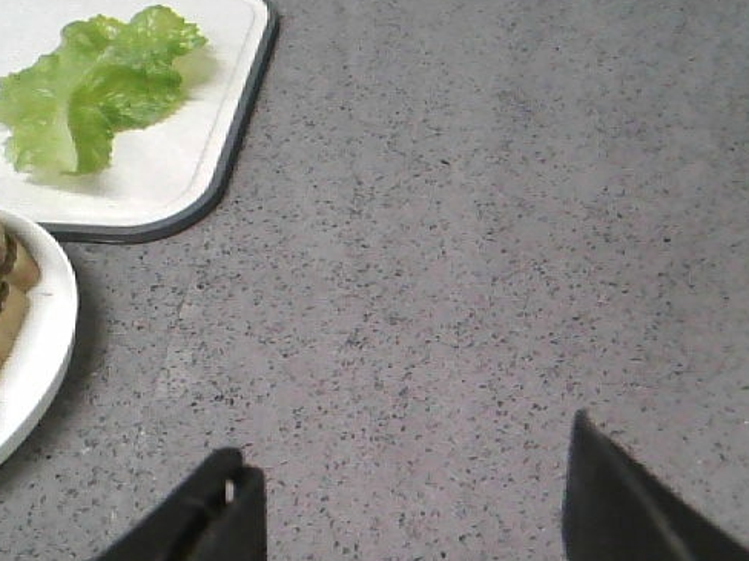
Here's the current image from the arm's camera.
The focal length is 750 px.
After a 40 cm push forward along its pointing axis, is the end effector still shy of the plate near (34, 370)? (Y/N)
N
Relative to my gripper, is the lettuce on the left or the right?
left
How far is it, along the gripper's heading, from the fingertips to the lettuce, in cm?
35.3 cm
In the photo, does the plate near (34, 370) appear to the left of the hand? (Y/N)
Y
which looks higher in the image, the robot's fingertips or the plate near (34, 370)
the plate near (34, 370)
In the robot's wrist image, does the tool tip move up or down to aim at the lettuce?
up
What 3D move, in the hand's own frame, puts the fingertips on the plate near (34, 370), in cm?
left: 16.0 cm / down: 7.7 cm / forward: 19.7 cm
